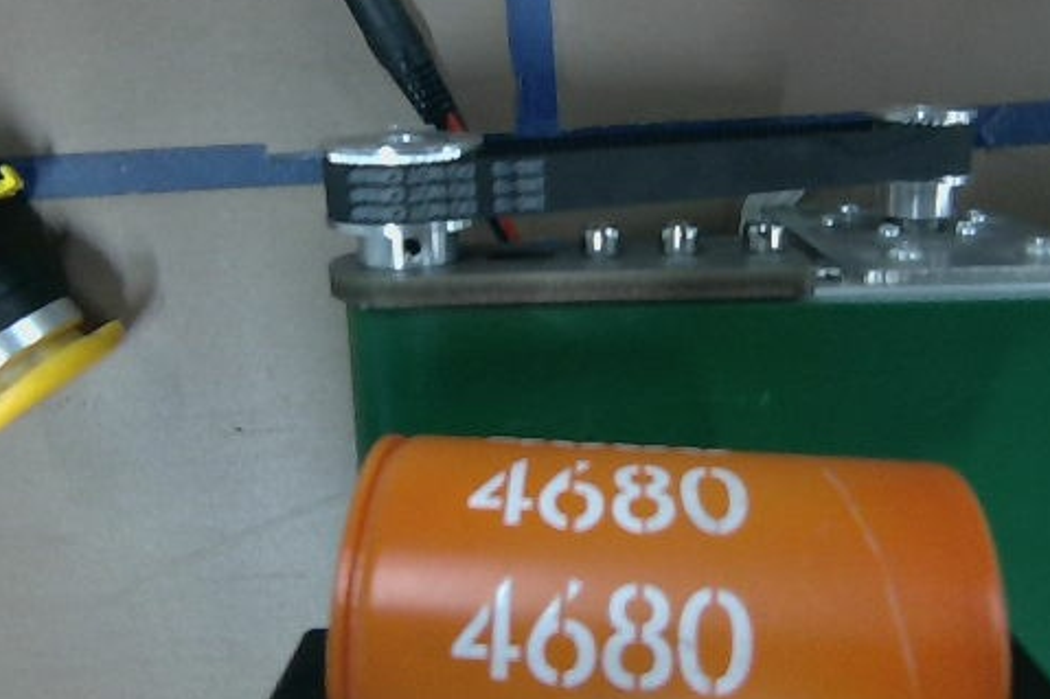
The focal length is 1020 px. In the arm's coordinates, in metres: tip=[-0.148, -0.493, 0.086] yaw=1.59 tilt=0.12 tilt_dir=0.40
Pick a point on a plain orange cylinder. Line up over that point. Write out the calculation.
Plain orange cylinder: pixel (573, 621)
Spot straight below the gripper: (598, 432)
Offset right in the image ≈ -0.012 m
Offset up in the image ≈ 0.025 m (measured in the arm's xy plane; from this camera angle, the point appears below the landing spot)
Image right, in the arm's axes = (cos(yaw), sin(yaw)) = (cos(1.59), sin(1.59)) = (-0.019, 1.000)
Image up, in the arm's axes = (-sin(yaw), cos(yaw)) = (-1.000, -0.019)
Move = offset right × image right + offset up × image up = -0.012 × (-0.019, 1.000) + 0.025 × (-1.000, -0.019) = (-0.025, -0.012) m
Goal = tip + move = (-0.148, -0.493) + (-0.025, -0.012) = (-0.173, -0.505) m
Distance to move = √((-0.025)² + (-0.012)²) = 0.028 m
Lined up to begin with (within 0.02 m)? 0.028 ≥ 0.02, so no
